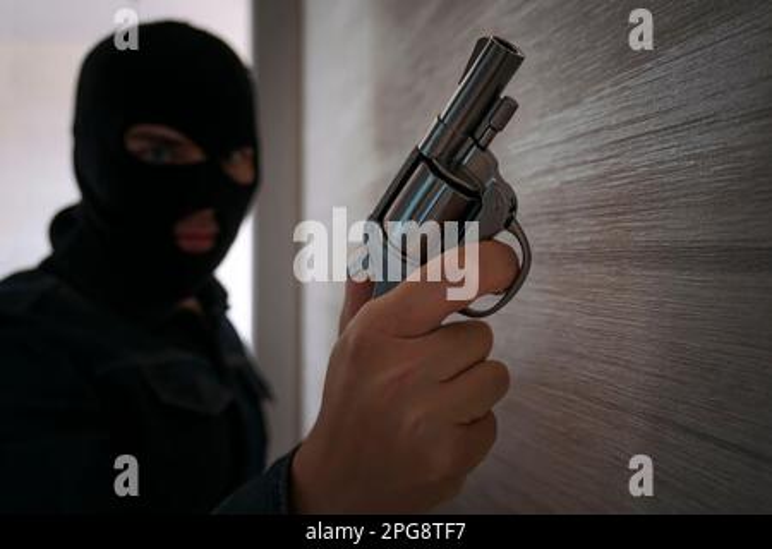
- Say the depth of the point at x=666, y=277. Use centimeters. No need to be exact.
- about 40 centimeters
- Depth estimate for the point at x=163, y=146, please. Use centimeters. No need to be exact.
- about 58 centimeters
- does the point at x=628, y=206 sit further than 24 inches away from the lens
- no
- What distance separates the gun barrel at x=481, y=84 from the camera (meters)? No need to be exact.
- about 0.39 meters
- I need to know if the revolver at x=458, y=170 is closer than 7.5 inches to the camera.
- no
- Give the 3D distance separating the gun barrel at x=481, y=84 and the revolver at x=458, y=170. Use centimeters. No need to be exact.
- about 4 centimeters
